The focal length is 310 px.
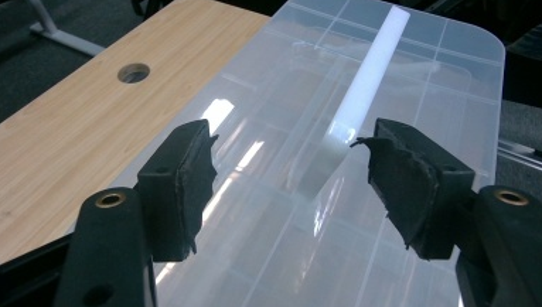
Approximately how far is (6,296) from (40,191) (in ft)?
1.21

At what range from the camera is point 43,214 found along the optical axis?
0.34 m

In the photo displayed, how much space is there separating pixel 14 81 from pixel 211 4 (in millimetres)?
1347

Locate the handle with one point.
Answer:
(364, 88)

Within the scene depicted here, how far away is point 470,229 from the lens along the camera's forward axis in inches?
2.90

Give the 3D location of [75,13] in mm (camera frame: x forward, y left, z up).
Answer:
(1762, 1130, 812)

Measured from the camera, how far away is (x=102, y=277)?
52 mm

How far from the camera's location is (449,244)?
8.3cm

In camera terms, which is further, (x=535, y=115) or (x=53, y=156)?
(x=535, y=115)

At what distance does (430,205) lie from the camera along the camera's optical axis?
0.08m

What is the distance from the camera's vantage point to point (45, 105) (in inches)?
17.34

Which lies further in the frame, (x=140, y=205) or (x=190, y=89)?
(x=190, y=89)

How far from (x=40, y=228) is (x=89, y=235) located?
0.35 m

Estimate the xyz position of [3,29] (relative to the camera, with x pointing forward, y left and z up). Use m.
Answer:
(1.650, 1.445, 0.673)

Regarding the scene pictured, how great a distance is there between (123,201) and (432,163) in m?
0.08

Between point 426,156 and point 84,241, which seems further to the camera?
point 426,156

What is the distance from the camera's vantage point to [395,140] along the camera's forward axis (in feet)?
0.32

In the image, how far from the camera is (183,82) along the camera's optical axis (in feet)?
1.55
